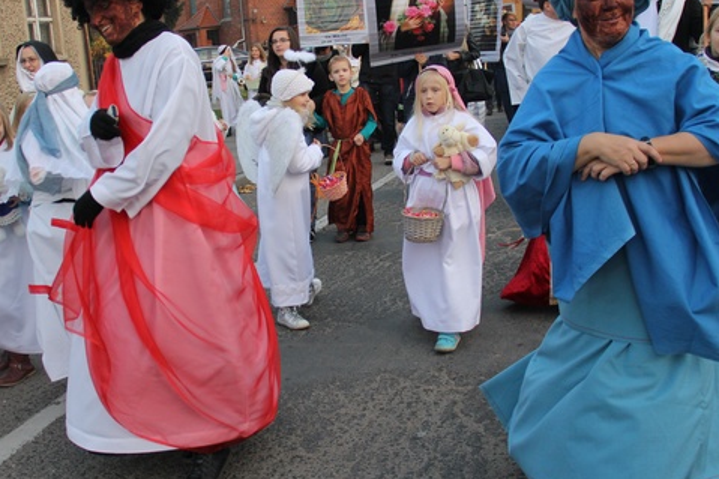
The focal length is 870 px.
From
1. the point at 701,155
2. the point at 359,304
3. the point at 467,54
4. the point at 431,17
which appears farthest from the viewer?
the point at 467,54

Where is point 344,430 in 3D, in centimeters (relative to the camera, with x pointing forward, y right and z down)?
(395, -7, 86)

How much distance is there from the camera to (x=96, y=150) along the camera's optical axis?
346 cm

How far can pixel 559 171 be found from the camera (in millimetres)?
2698

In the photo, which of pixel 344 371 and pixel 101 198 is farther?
pixel 344 371

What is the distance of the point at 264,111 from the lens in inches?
223

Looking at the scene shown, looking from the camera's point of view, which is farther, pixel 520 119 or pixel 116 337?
pixel 116 337

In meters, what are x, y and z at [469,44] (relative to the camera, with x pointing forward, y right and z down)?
(11.72, 1.48, -2.64)

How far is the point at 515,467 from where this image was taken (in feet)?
11.4

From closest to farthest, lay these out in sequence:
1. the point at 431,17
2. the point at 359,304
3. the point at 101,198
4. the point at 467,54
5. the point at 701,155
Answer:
the point at 701,155, the point at 101,198, the point at 359,304, the point at 431,17, the point at 467,54

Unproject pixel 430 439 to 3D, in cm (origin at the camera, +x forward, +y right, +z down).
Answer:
(379, 30, 86)

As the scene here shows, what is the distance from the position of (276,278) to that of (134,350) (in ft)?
7.46

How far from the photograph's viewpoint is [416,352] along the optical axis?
4.91 meters

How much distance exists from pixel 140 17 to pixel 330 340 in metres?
2.43

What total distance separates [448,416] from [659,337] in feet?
4.90

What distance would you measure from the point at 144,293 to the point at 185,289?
16 centimetres

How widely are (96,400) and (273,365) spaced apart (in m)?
0.74

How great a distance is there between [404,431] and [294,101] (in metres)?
2.56

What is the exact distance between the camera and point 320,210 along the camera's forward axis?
9565 mm

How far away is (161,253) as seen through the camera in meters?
3.35

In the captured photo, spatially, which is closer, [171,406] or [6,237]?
[171,406]

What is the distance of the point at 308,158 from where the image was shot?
5568mm

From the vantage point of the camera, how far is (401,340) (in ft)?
16.9
